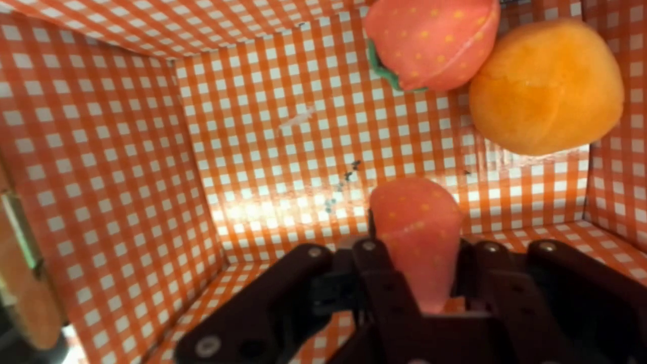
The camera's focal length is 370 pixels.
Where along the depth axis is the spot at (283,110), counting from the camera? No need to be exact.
23 centimeters
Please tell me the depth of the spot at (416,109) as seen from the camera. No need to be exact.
22 centimeters
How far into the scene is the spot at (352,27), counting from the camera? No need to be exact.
21 centimeters
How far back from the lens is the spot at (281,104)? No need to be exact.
23 centimeters
